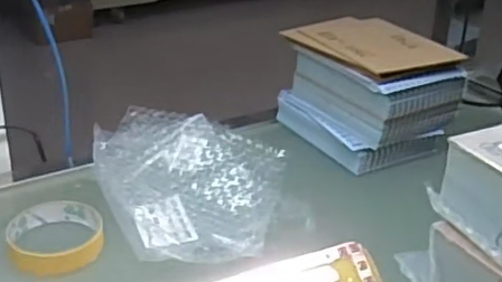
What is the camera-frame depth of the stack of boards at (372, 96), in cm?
73.9
